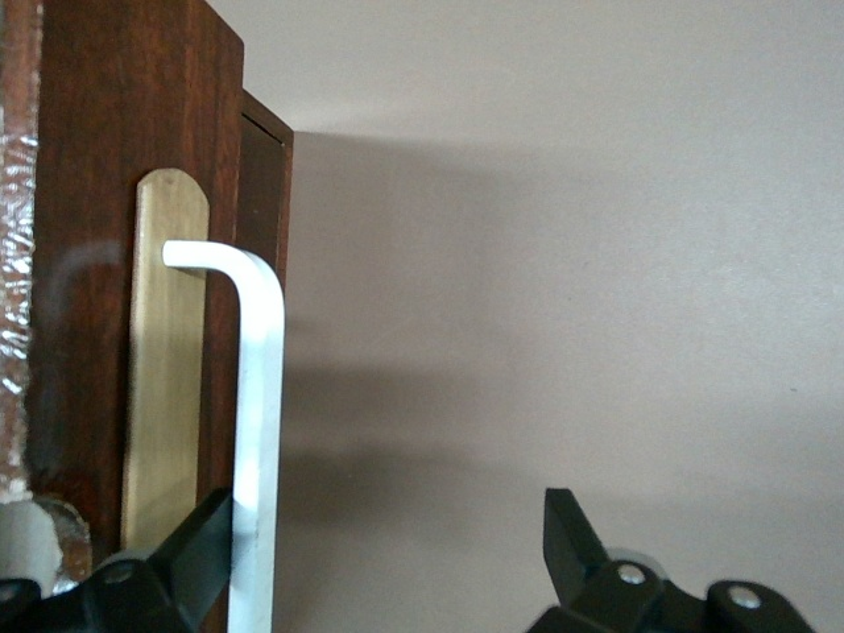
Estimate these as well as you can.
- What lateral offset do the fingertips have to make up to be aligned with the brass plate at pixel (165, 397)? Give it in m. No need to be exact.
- 0.06 m to the left.
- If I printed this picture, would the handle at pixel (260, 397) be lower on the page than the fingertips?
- No.
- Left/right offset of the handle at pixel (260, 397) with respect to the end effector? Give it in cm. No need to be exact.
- 3 cm to the left.
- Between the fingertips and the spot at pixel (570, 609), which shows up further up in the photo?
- The fingertips.
